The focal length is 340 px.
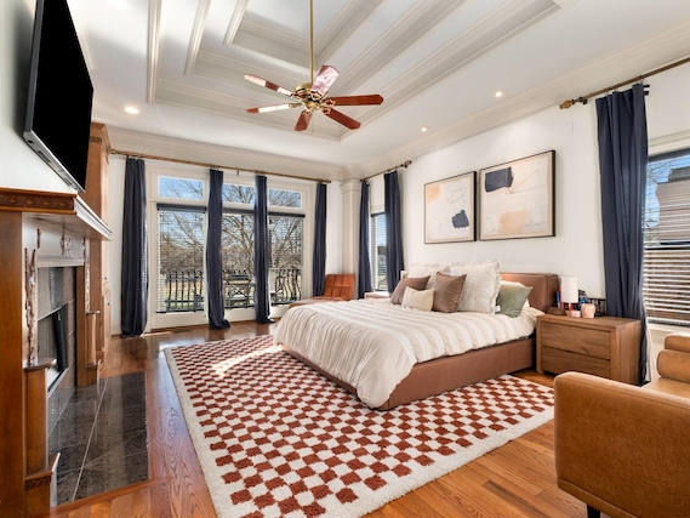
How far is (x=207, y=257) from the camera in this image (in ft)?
18.8

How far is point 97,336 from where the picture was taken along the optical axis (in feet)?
12.5

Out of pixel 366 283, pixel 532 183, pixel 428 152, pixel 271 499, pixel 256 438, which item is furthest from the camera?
pixel 366 283

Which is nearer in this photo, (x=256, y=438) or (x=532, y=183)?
(x=256, y=438)

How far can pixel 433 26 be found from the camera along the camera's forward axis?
299 centimetres

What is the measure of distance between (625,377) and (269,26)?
4542mm

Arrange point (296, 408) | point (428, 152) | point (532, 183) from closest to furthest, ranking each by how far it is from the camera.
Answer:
point (296, 408), point (532, 183), point (428, 152)

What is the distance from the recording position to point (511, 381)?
308cm

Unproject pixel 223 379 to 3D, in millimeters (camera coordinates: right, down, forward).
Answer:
(-1125, 1121, 3268)

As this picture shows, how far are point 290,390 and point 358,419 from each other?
80 cm

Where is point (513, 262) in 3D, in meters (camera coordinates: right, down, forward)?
(2.03, 0.04, 4.04)

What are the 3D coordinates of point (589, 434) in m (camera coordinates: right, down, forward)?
(0.92, 0.66, 1.25)

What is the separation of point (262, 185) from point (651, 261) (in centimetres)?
543

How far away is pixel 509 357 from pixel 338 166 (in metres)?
5.04

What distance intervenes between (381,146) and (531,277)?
3.26m

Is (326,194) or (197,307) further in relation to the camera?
(326,194)

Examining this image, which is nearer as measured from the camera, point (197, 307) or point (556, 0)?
point (556, 0)

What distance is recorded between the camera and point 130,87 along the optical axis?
3.84 m

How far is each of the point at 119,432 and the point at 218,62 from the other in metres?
3.64

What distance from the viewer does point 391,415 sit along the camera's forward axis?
2.45 m

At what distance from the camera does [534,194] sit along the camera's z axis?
3775 mm

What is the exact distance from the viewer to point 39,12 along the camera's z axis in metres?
1.73

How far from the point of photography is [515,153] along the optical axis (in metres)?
4.01
